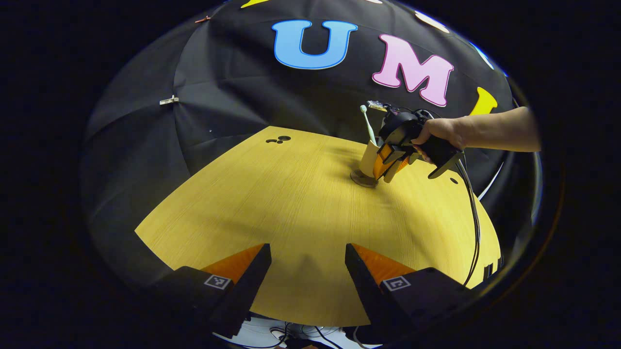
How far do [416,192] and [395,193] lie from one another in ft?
0.30

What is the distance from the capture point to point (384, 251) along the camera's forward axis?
234 mm

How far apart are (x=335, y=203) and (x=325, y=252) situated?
0.14 meters

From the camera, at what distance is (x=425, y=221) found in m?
0.30

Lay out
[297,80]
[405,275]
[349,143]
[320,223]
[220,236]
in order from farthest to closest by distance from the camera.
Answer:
1. [349,143]
2. [297,80]
3. [320,223]
4. [220,236]
5. [405,275]

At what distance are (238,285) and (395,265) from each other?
122 mm

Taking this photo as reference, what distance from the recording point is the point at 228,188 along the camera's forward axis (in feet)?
1.08

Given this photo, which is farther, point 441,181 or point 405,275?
point 441,181

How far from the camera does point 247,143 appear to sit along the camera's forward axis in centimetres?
53.7

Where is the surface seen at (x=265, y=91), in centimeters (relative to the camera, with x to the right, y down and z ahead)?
(-18.9, -41.6, 54.2)

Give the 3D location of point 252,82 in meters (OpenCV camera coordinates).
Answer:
(-0.243, -0.457, 0.505)

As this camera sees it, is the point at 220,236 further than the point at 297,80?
No

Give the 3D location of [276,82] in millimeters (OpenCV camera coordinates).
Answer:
(-139, -444, 514)

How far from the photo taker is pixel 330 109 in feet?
1.92

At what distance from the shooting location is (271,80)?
50.7 centimetres

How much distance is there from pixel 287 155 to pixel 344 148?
242 millimetres

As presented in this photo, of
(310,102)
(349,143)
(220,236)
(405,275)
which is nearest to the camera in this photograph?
(405,275)

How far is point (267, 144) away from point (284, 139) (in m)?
0.08

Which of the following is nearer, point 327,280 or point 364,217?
point 327,280

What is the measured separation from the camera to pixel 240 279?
0.08m

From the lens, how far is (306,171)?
0.43m

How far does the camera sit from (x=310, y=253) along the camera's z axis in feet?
0.73

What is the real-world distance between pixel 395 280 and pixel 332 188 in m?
0.32
